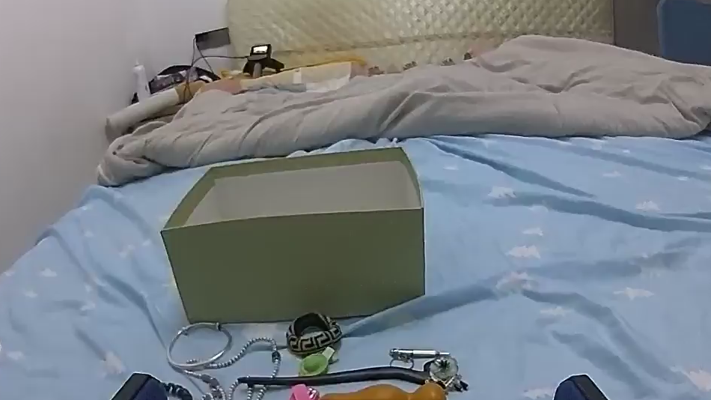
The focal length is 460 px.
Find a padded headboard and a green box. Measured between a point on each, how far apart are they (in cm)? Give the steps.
Padded headboard: pixel (396, 13), depth: about 178.9 cm
Green box: pixel (279, 240), depth: about 39.8 cm
Difference in the image plane: about 101.1 cm
Depth difference = 178.9 - 39.8 = 139.1 cm
Distance = sqrt(difference in the image plane^2 + depth difference^2) = sqrt(101.1^2 + 139.1^2) = 172.0 cm
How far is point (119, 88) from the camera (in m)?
1.69
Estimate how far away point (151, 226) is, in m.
0.67
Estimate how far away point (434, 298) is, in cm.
42.1
